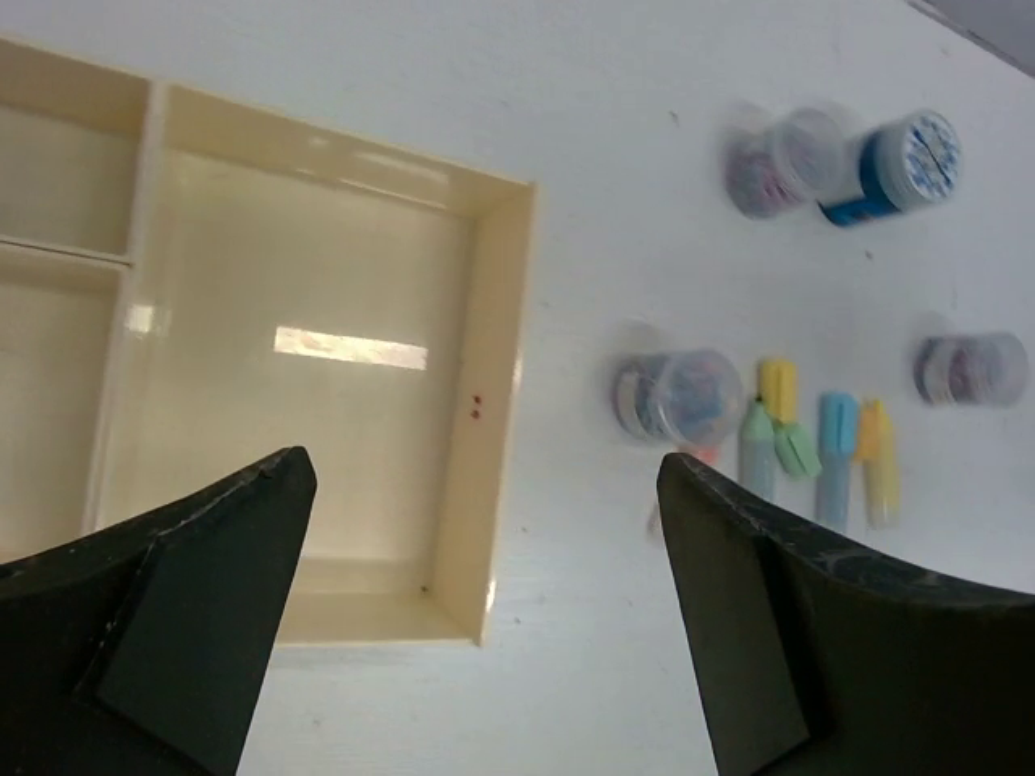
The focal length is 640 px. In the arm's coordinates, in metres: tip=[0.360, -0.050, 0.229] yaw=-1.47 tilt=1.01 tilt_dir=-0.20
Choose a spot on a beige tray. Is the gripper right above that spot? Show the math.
Beige tray: pixel (311, 286)
Where the gripper would land: (332, 444)
Error right in the image ≈ -0.014 m
Error up in the image ≈ 0.084 m
Image right, in the arm's axes = (cos(yaw), sin(yaw)) = (cos(-1.47), sin(-1.47)) = (0.101, -0.995)
Image up, in the arm's axes = (-sin(yaw), cos(yaw)) = (0.995, 0.101)
Move = error right × image right + error up × image up = -0.014 × (0.101, -0.995) + 0.084 × (0.995, 0.101) = (0.082, 0.022) m
Goal = tip + move = (0.360, -0.050) + (0.082, 0.022) = (0.442, -0.028) m
Distance to move = √(0.082² + 0.022²) = 0.085 m
Lined up (within 0.02 m)? 0.085 ≥ 0.02, so no
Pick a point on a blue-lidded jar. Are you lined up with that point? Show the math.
Blue-lidded jar: pixel (908, 165)
Where the gripper would land: (332, 444)
Error right in the image ≈ 0.356 m
Error up in the image ≈ 0.185 m
Image right, in the arm's axes = (cos(yaw), sin(yaw)) = (cos(-1.47), sin(-1.47)) = (0.101, -0.995)
Image up, in the arm's axes = (-sin(yaw), cos(yaw)) = (0.995, 0.101)
Move = error right × image right + error up × image up = 0.356 × (0.101, -0.995) + 0.185 × (0.995, 0.101) = (0.220, -0.336) m
Goal = tip + move = (0.360, -0.050) + (0.220, -0.336) = (0.580, -0.386) m
Distance to move = √(0.220² + (-0.336)²) = 0.402 m
Lined up (within 0.02 m)? 0.402 ≥ 0.02, so no
